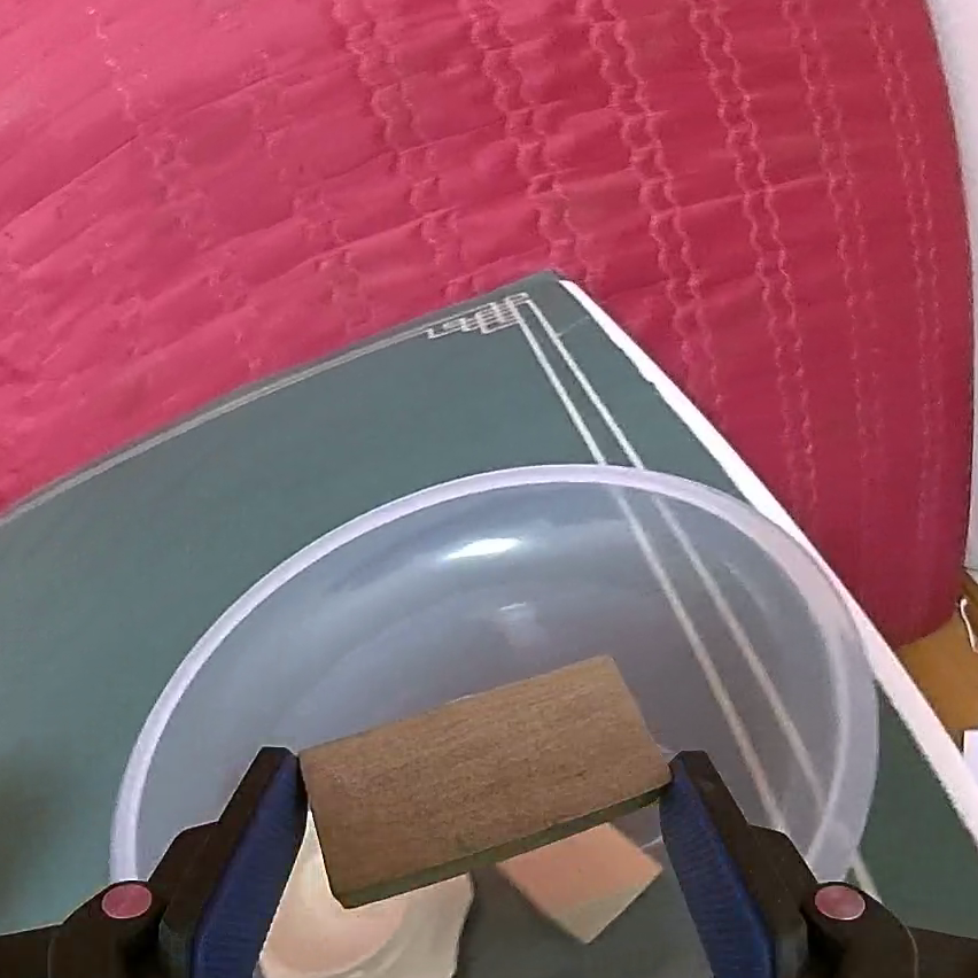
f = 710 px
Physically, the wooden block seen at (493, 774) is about 0.058 meters in length.
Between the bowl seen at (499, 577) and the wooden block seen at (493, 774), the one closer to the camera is the wooden block.
